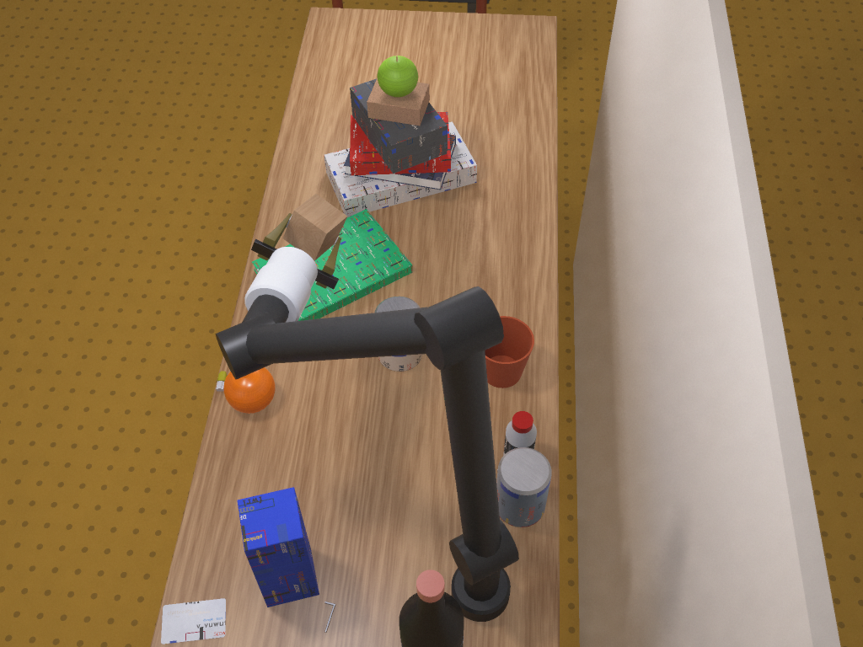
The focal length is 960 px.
Q: Report the point-to-point distance between the box seen at (399, 106) and the can seen at (522, 486). Answer in m. No need to be exact. Reply in plain English.
A: 0.7 meters or so.
Q: What is the direct line distance between the card seen at (193, 621) and the surface at (854, 459)? Answer in m. No need to be exact. Reply in plain English.
A: It's about 1.8 meters.
Q: In this image, is the box seen at (399, 106) over 3 meters away from the camera? (Y/N)
A: N
Q: Distance of the bottle seen at (520, 432) from the lens? Answer in m. No need to be exact. Reply in plain English.
A: Roughly 1.4 meters from the viewpoint.
